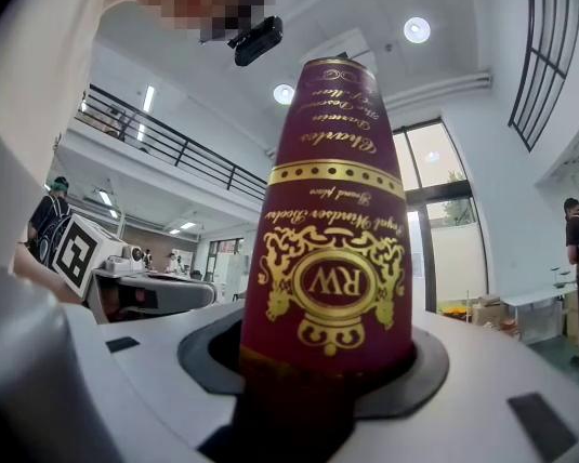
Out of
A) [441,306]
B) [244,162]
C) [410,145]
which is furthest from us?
[244,162]

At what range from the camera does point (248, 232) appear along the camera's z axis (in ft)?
17.658

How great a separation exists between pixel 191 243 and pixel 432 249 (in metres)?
9.451

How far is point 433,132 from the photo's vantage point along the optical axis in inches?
92.85

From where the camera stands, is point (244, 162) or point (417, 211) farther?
point (244, 162)

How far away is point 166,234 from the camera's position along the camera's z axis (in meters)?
7.074

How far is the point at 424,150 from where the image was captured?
2477 millimetres

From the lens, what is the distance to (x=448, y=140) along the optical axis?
2.112 m

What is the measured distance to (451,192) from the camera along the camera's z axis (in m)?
2.023

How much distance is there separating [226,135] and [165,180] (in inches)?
84.31

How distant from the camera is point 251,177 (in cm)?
440.2

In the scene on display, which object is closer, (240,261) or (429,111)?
(429,111)

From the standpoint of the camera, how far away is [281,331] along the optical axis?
0.167 feet

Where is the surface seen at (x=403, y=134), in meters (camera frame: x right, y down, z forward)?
(2.585, -2.237, 2.842)

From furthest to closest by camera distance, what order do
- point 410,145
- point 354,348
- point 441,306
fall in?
point 410,145 → point 441,306 → point 354,348

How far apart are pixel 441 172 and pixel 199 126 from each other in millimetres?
5444

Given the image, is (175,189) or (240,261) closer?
(175,189)

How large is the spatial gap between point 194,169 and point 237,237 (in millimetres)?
3173

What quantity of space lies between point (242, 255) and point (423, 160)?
4.856m

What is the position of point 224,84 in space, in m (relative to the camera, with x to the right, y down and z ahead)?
(-1.817, -3.729, 3.225)

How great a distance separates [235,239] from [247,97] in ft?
15.980

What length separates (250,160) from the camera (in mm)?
4440

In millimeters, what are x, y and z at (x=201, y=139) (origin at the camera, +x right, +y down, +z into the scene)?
(-2152, -2152, 3383)
